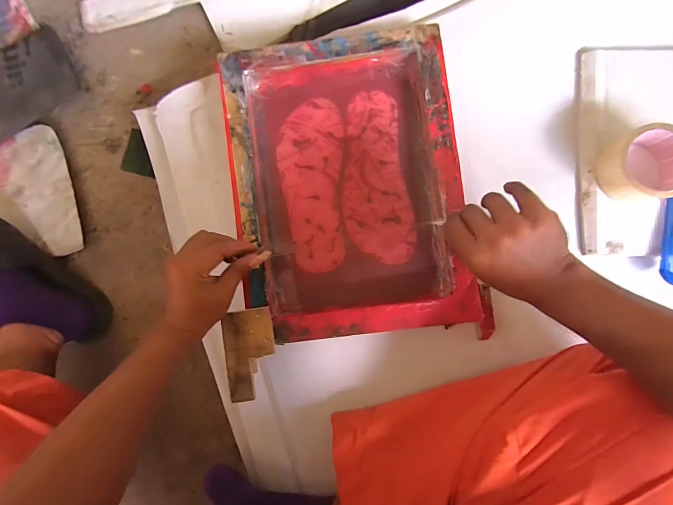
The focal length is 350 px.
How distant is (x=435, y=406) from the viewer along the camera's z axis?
0.424 m

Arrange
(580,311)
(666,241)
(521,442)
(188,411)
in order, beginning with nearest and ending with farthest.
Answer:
(580,311), (521,442), (666,241), (188,411)

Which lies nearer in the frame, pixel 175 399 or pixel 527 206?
pixel 527 206

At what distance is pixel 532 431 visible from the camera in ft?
1.127

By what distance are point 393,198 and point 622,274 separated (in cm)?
32.1

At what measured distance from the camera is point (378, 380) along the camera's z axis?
50.7 centimetres

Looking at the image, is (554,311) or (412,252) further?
(412,252)

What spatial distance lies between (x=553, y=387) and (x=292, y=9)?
656 mm

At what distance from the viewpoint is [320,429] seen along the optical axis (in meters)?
0.501

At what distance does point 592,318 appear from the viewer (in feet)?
0.990

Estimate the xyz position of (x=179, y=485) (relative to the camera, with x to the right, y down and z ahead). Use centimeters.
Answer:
(-25.1, 37.3, 55.6)

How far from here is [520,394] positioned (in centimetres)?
37.5

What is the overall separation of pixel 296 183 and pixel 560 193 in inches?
14.71

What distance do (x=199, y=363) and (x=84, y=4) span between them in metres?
0.636

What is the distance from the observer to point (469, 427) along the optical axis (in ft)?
1.311

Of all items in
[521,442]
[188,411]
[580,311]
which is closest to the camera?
[580,311]

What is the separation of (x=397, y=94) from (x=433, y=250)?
0.232 metres

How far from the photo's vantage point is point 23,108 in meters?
0.582

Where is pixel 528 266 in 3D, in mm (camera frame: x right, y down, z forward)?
(176, 13, 318)

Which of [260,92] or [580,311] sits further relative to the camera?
[260,92]

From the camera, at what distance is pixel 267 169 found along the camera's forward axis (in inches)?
20.14

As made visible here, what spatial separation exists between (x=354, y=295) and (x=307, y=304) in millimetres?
67

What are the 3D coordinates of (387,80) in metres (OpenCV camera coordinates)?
(0.074, -0.249, 0.502)
